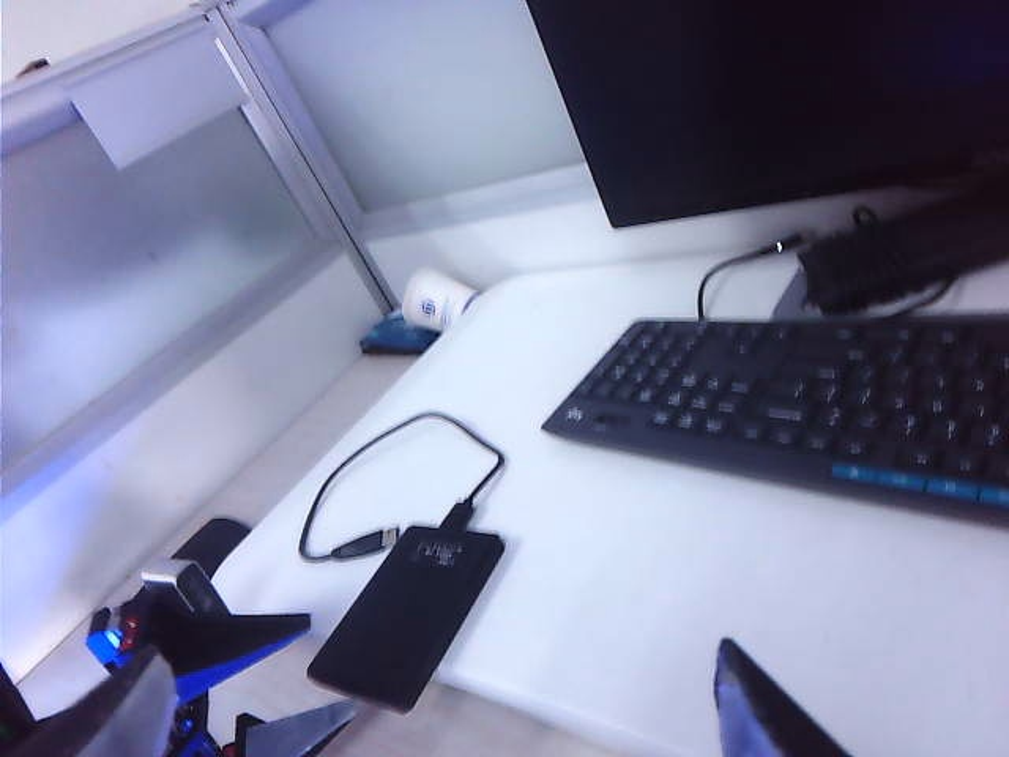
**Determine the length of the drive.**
4.7 in

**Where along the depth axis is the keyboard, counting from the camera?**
16.8 in

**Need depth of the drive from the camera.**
16.9 in

